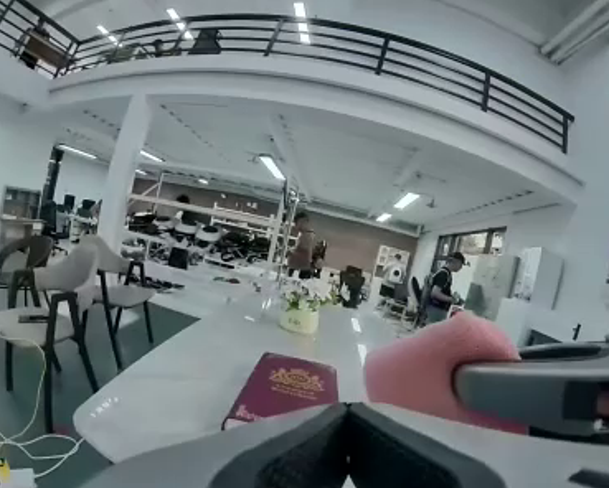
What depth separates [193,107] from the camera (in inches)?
138.27

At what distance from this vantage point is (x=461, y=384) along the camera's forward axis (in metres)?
0.106

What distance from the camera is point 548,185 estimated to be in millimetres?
2117

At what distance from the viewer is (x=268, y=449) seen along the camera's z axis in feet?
0.194

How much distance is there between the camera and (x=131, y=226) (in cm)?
283.4

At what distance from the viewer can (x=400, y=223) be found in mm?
5030

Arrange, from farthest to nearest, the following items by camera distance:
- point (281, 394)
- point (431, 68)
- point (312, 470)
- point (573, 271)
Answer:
point (431, 68) > point (573, 271) > point (281, 394) > point (312, 470)

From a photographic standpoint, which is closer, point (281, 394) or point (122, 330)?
point (281, 394)

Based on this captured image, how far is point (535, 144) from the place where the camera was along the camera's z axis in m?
2.085

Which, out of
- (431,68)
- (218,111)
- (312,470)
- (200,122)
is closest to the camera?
(312,470)

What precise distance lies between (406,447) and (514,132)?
10.913ft

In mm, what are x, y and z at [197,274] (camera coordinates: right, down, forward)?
(-1324, 350, 2990)

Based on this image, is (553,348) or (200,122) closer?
(553,348)

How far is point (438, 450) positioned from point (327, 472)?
4.8 cm

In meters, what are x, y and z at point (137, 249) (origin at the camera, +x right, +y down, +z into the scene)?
(-2.443, 0.025, 3.407)

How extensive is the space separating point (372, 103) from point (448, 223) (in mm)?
3518

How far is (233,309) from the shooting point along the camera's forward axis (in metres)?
0.875

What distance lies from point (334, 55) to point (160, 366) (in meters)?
3.357

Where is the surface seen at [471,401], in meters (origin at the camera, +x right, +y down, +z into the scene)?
(0.088, 0.083, 0.098)

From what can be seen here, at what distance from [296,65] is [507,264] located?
347.9 cm

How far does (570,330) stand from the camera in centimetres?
164.5

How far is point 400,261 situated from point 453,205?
5.143 feet

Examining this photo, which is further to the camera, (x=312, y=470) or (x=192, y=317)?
(x=192, y=317)
